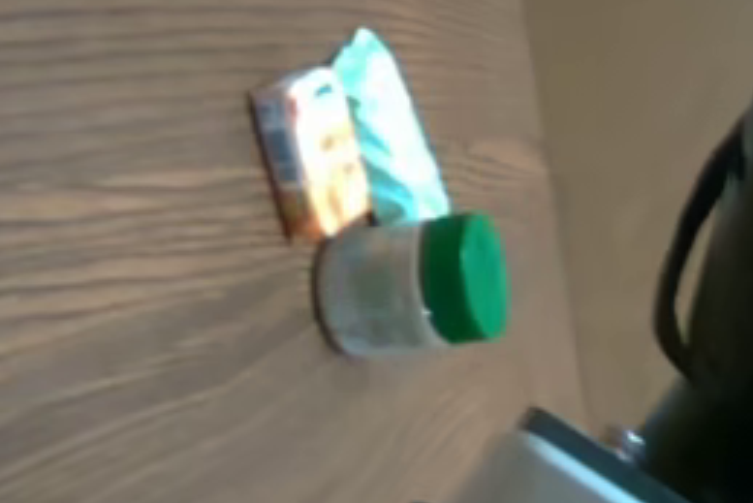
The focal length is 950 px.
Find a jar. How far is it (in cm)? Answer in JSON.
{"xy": [405, 277], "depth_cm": 46.2}
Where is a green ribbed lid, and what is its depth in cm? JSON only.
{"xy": [463, 260], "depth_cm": 45.3}
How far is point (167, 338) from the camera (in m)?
0.38
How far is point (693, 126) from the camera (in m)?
0.90
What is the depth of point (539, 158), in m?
0.93
